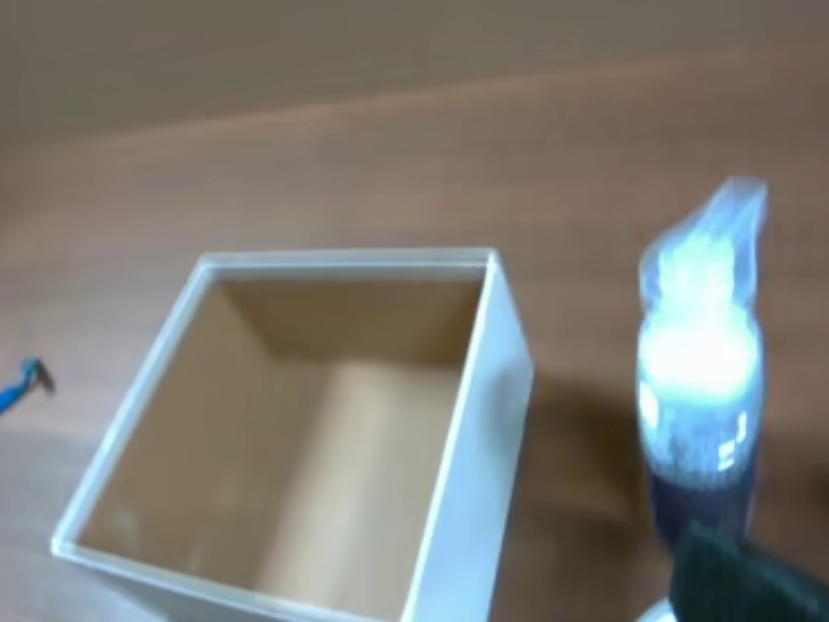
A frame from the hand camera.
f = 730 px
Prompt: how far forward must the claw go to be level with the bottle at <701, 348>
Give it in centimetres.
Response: 15.2 centimetres from the fingertips.

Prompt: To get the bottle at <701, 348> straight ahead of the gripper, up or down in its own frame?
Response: Move the gripper down.

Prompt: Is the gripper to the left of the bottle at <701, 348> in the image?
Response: yes

